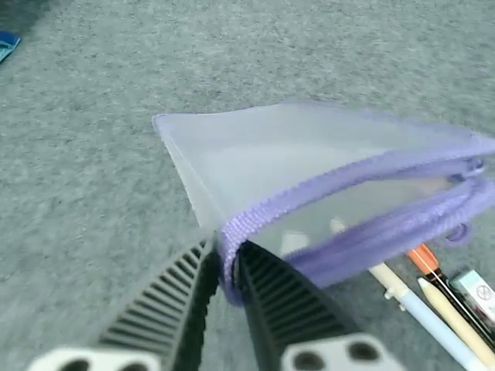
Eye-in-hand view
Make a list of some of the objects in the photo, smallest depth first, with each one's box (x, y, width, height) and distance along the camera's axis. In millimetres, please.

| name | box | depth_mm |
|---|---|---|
| beige pen | [418, 277, 77, 91] | 249 |
| light blue pen | [369, 264, 120, 107] | 251 |
| orange and black pen | [408, 243, 87, 108] | 262 |
| blue fabric object | [0, 31, 21, 31] | 349 |

